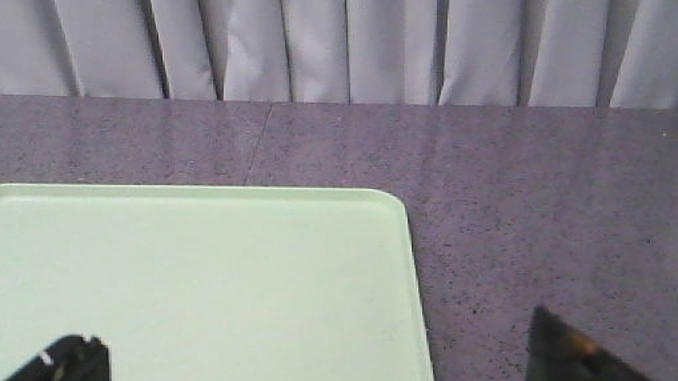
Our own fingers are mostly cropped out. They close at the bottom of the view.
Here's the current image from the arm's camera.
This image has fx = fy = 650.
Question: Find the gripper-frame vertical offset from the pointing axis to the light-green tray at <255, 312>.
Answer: 15.8 cm down

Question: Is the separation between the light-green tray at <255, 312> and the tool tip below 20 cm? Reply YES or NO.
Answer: NO

